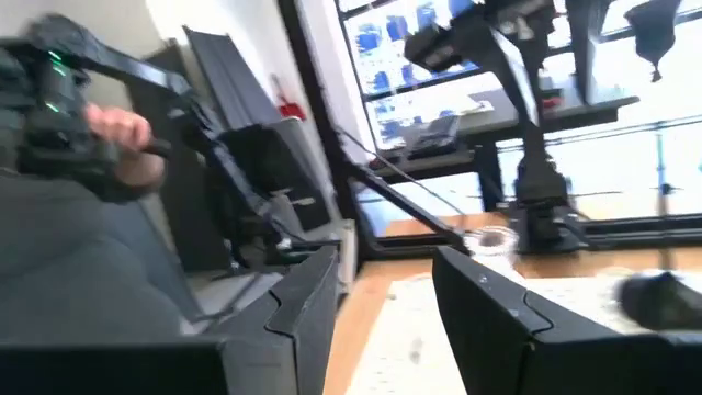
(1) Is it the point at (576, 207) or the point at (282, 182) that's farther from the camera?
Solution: The point at (282, 182)
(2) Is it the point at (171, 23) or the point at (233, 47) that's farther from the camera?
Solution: The point at (233, 47)
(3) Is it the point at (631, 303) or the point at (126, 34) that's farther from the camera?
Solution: The point at (126, 34)
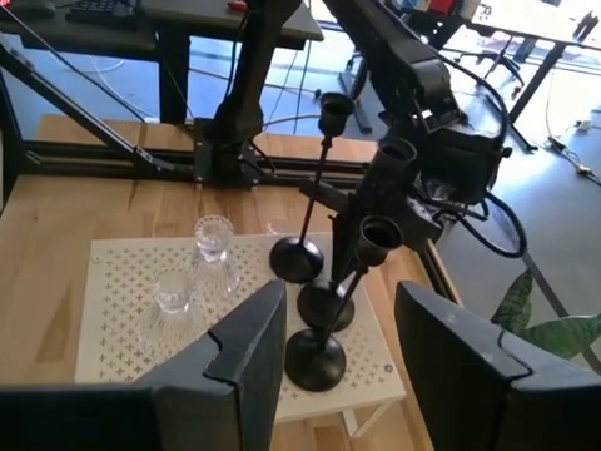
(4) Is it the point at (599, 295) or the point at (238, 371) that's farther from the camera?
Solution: The point at (599, 295)
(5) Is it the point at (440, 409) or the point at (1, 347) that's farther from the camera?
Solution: The point at (1, 347)
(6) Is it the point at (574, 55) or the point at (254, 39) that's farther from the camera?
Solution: The point at (574, 55)
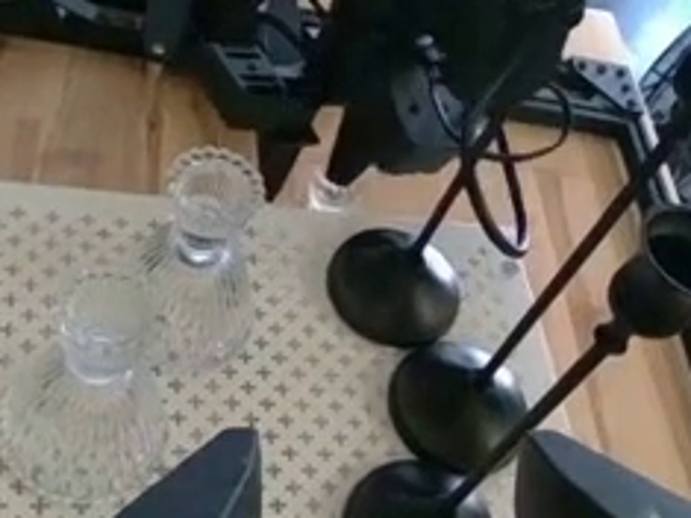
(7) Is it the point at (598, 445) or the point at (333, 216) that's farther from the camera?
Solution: The point at (598, 445)
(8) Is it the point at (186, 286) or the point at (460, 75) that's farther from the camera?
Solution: The point at (460, 75)
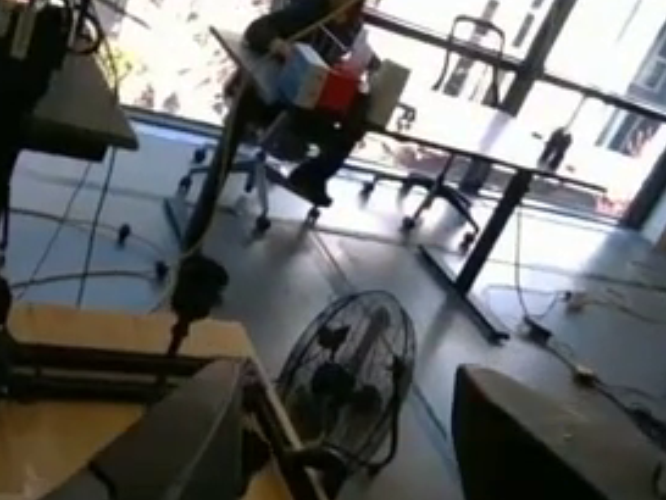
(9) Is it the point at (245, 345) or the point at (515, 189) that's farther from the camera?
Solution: The point at (515, 189)
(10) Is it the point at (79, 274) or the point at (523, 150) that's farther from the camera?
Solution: The point at (523, 150)
